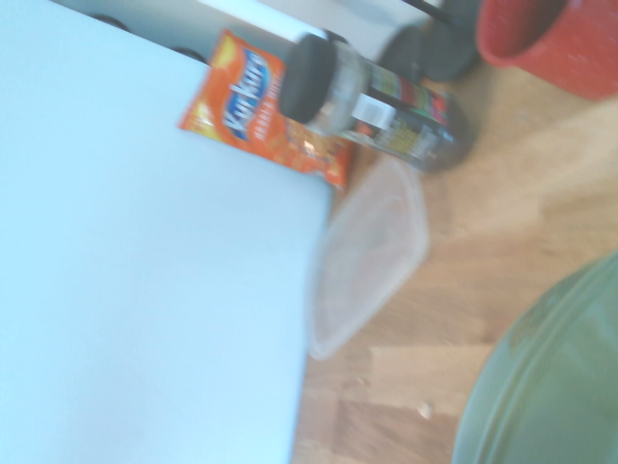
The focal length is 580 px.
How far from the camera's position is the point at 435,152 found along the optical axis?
0.464m

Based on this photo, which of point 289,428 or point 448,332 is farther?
point 289,428

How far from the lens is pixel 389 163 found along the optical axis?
56.4 centimetres

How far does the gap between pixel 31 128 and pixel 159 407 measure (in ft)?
1.053

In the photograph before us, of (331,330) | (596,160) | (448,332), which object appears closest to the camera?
(596,160)

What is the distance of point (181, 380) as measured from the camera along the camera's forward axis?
0.622m

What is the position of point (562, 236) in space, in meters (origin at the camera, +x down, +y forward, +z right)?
(0.005, 0.361, 0.154)

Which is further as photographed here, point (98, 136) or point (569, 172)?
point (98, 136)

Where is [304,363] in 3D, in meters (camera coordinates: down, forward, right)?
(0.154, 0.662, -0.007)

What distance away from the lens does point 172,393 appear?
24.23 inches

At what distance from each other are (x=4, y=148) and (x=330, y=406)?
1.375 feet

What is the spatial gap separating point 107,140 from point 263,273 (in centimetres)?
22.9

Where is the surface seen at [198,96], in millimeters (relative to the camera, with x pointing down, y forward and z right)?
(-146, 653, -125)

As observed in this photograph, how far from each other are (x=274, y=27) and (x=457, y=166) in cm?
26.6

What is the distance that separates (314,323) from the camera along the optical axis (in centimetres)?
63.9

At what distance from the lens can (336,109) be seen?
42.1 centimetres

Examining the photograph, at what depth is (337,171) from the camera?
0.677 meters

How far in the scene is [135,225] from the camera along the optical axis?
642 millimetres

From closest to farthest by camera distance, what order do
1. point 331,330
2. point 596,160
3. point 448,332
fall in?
point 596,160 → point 448,332 → point 331,330

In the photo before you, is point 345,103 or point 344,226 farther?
point 344,226

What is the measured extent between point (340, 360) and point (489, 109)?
272 millimetres

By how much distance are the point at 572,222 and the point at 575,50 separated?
0.335ft

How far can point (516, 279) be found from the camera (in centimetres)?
38.5
